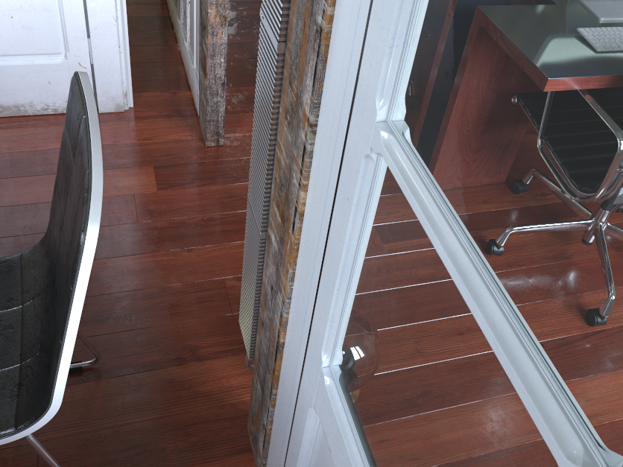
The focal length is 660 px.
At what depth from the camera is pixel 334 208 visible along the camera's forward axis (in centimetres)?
85

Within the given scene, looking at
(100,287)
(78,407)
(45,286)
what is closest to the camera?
(45,286)

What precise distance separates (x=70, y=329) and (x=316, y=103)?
0.50 metres

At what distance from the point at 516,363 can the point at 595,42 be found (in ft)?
0.79

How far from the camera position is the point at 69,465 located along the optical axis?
5.26 ft

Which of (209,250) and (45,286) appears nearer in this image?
(45,286)

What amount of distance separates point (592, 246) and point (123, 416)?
1513 mm

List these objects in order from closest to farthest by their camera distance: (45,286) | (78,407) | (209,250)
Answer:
(45,286), (78,407), (209,250)

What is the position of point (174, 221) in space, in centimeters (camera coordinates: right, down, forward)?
(-46, -4, 221)

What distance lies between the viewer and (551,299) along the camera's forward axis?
0.46m

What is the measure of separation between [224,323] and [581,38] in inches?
64.8

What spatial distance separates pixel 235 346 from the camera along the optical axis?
74.4 inches

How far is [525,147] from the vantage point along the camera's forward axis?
47cm

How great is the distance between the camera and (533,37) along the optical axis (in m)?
0.44

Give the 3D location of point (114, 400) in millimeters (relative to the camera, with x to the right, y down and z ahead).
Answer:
(-504, 426, 1732)

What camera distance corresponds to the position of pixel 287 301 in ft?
3.75

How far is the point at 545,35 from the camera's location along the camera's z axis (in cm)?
43

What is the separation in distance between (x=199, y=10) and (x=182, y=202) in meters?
0.71

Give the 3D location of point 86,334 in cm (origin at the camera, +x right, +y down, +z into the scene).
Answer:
(-62, 28, 186)

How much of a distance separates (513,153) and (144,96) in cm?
243

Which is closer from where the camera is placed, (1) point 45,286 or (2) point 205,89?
(1) point 45,286

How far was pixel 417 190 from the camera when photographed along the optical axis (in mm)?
628

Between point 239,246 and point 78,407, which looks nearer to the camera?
point 78,407
